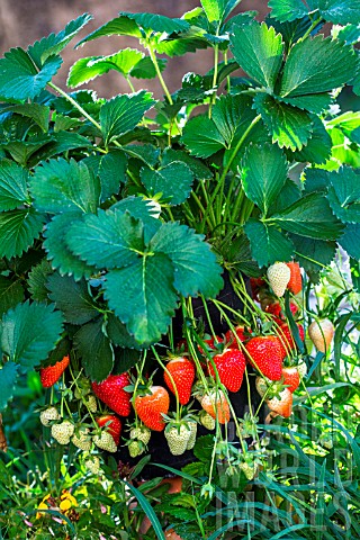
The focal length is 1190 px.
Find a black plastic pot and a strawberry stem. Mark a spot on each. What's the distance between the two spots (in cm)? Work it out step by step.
Black plastic pot: pixel (236, 398), depth ≈ 101.6 cm
Strawberry stem: pixel (172, 383), depth ≈ 95.1 cm
Gap in the image plane ≈ 5.8 cm
Depth gap = 101.6 - 95.1 = 6.5 cm
Distance = sqrt(gap in the image plane^2 + depth gap^2) = sqrt(5.8^2 + 6.5^2) = 8.7 cm
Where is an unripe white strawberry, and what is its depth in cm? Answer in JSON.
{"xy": [279, 278], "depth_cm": 97.0}
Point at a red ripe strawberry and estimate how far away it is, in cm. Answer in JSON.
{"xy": [180, 378], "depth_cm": 96.0}
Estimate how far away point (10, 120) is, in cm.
103.9
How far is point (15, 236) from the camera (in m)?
0.937
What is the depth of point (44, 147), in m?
0.982
